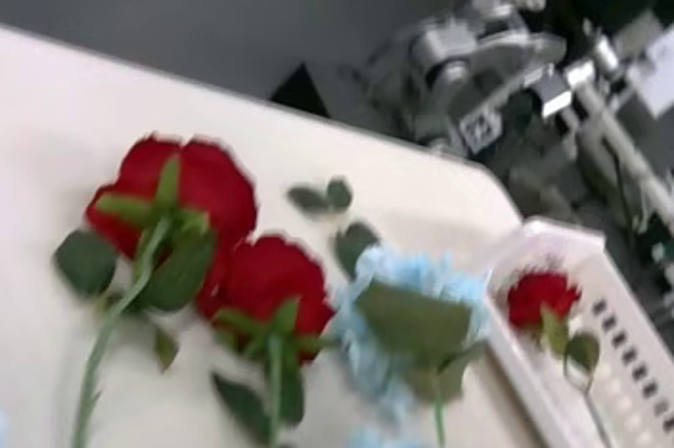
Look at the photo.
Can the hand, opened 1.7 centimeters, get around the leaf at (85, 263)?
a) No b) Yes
a)
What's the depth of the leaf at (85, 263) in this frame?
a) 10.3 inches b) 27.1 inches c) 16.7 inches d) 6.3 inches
c)
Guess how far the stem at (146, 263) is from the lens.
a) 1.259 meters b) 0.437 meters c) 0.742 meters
b)
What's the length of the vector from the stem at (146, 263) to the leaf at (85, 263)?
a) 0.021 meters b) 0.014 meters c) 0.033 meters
c)
